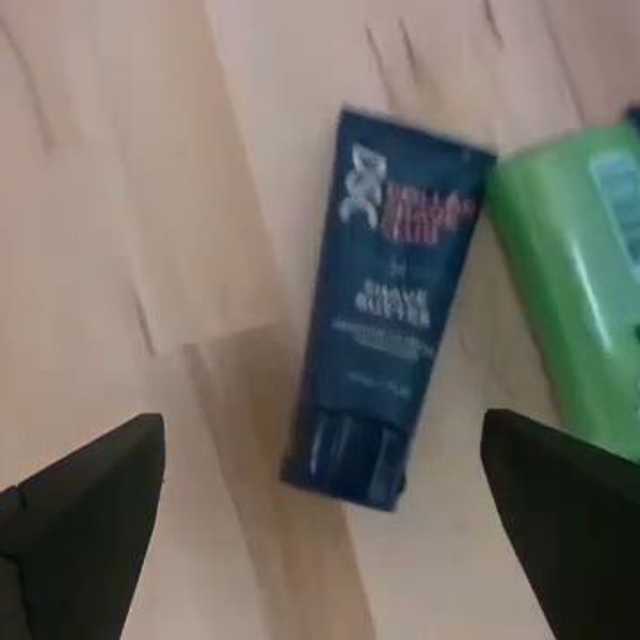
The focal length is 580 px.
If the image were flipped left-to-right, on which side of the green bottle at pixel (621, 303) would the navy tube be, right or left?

right

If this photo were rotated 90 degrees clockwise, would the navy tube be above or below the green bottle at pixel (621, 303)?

above

